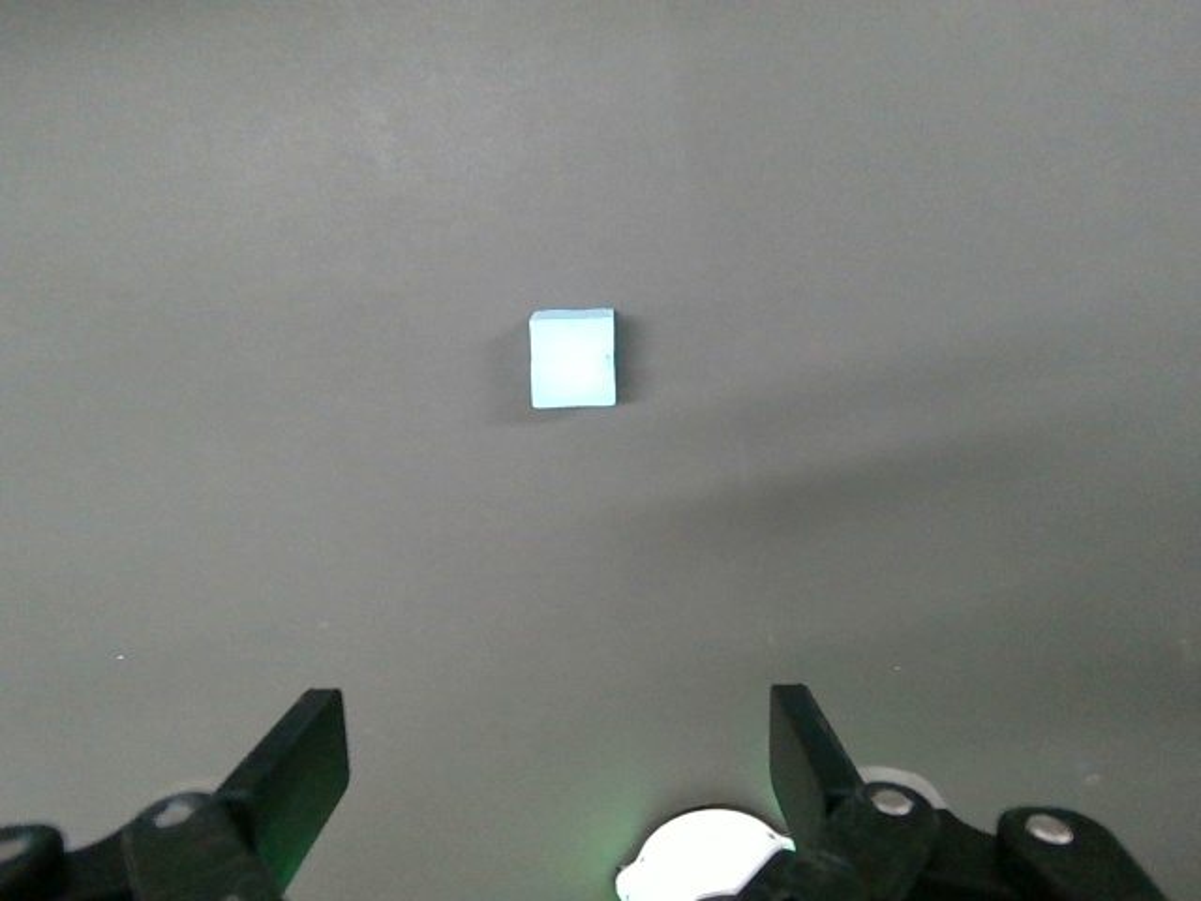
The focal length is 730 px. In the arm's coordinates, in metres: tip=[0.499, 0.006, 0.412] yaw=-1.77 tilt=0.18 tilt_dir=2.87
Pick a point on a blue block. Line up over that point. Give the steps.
Blue block: at (573, 374)
Spot straight below the gripper: (597, 408)
Gap right in the picture ≈ -0.016 m
Gap up in the picture ≈ 0.024 m
Picture right, in the arm's axes = (cos(yaw), sin(yaw)) = (cos(-1.77), sin(-1.77)) = (-0.198, -0.980)
Picture up, in the arm's axes = (-sin(yaw), cos(yaw)) = (0.980, -0.198)
Move = gap right · picture right + gap up · picture up = -0.016 · (-0.198, -0.980) + 0.024 · (0.980, -0.198) = (0.027, 0.011) m
Target = tip + move = (0.499, 0.006) + (0.027, 0.011) = (0.526, 0.017) m
Distance to move = √(0.027² + 0.011²) = 0.029 m
Already lined up (within 0.02 m)? 0.029 ≥ 0.02, so no
